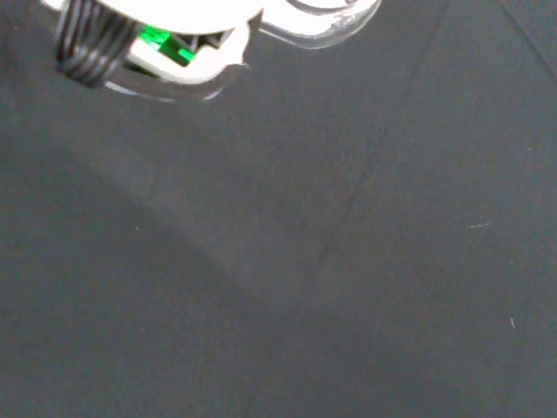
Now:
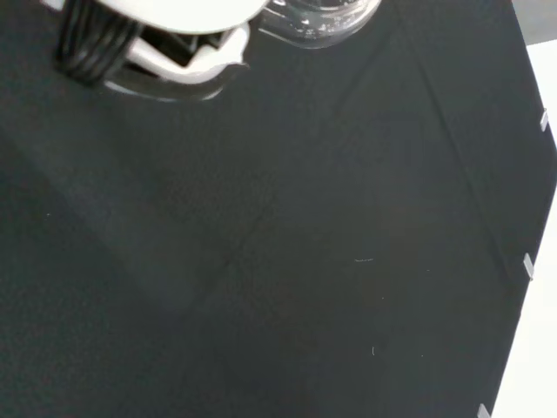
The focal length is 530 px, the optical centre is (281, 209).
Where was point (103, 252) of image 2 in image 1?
[197, 257]
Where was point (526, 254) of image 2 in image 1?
out of view
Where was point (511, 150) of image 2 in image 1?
out of view
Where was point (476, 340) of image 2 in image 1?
out of view
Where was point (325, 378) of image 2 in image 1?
[460, 359]
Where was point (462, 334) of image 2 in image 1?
out of view
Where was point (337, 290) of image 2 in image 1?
[455, 262]
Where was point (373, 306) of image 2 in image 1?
[502, 273]
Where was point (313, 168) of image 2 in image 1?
[402, 136]
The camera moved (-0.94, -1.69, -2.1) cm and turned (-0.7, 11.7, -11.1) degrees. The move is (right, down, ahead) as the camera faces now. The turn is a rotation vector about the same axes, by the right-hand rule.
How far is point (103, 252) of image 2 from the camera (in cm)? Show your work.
Match in image 1: (197, 257)
Lens distortion: small
With the camera's turn undone = (197, 257) rotated by (0.7, -11.7, 11.1) degrees = (74, 224)
Parallax in x = 74 - 103 = -29 px
Pixels from centre = 74 - 281 = -207 px
Depth = (focal length · move right - pixels from centre · move ahead) / parallax = (530 · (-0.94) - (-207) · (-2.1)) / (-29) = (-498.2 - 434.7) / (-29) = -932.9 / (-29) = 32.2 cm
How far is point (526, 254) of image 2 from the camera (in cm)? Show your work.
Match in image 1: out of view, so can't triangulate
Depth ≈ 79.8 cm
